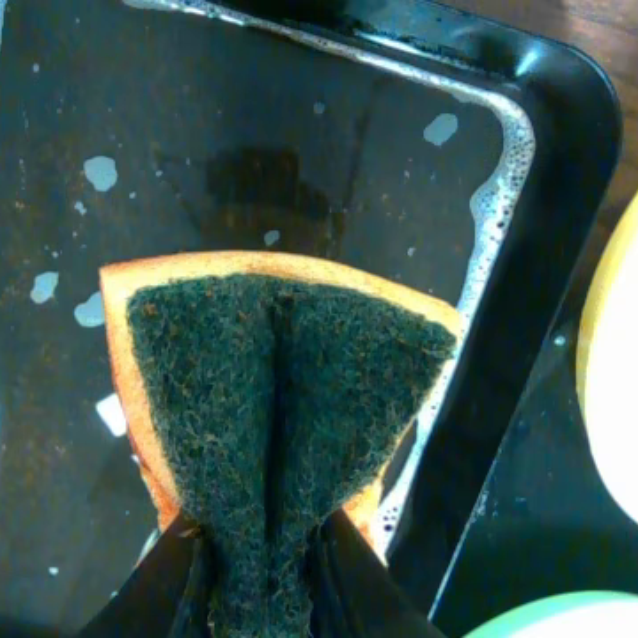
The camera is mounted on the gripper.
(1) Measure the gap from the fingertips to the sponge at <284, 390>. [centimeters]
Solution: 2.4
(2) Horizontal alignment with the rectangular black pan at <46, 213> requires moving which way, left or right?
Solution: left
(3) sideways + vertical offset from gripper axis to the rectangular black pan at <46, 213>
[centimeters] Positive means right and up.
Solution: -6.8, 2.2
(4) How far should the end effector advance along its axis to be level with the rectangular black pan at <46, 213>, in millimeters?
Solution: 109
